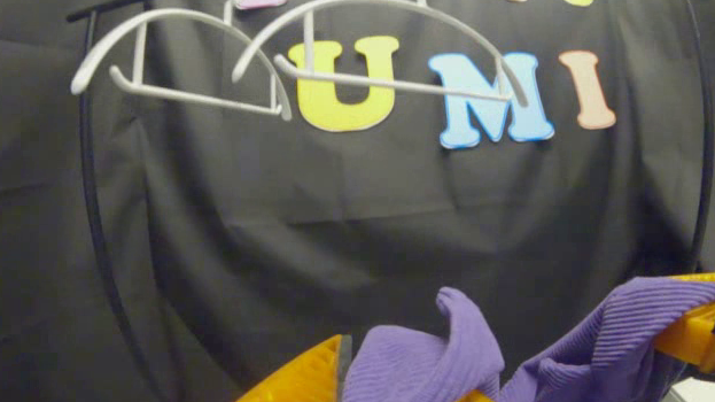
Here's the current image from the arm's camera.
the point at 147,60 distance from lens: 39.3 inches
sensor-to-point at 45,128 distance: 26.6 inches
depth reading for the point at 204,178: 39.1 inches
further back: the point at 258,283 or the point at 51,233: the point at 258,283
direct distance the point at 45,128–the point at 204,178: 19.6 inches
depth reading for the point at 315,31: 41.5 inches
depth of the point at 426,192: 39.1 inches
